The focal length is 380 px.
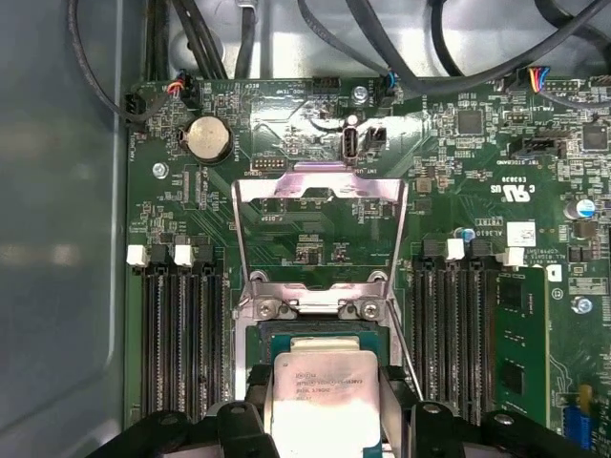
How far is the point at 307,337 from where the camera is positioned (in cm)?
15.9

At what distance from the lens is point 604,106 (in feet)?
0.538

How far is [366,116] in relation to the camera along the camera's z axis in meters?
0.178

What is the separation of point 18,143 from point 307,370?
12.9 centimetres

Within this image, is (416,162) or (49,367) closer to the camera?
(49,367)

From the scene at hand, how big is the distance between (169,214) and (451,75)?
15.2 cm

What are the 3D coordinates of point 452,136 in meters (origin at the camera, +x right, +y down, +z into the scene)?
(0.070, -0.045, 0.177)

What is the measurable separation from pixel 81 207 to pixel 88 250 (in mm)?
18

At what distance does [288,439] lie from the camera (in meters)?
0.151

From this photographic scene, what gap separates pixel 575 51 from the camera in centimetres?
18.7

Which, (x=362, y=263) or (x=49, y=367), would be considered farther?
(x=362, y=263)

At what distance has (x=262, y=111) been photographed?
179 mm

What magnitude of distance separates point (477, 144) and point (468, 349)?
0.094 meters

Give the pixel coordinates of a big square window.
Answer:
(320,186)

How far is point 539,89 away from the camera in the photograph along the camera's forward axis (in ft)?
0.520

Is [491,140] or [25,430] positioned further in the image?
[491,140]

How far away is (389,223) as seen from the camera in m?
0.175

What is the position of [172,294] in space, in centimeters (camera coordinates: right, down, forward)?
(-6.0, 2.8, 17.3)
